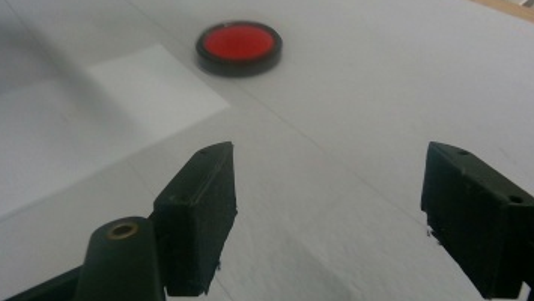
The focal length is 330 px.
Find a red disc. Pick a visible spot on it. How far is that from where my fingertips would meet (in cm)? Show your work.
Where the fingertips would meet: pixel (326, 166), depth ~ 11.2 cm
Red disc: pixel (238, 42), depth ~ 26.1 cm
Ahead = object depth - fingertip depth = 26.1 - 11.2 = 14.9 cm
Right of the fingertips ~ -5.8 cm
Down from the fingertips ~ -9.0 cm
Straight-line distance = sqrt(ahead**2 + right**2 + down**2) = sqrt(14.9**2 + (-5.8)**2 + (-9.0)**2) = 18.3 cm
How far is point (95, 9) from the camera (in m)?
0.31
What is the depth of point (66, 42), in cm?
27.0
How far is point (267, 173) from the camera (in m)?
0.18
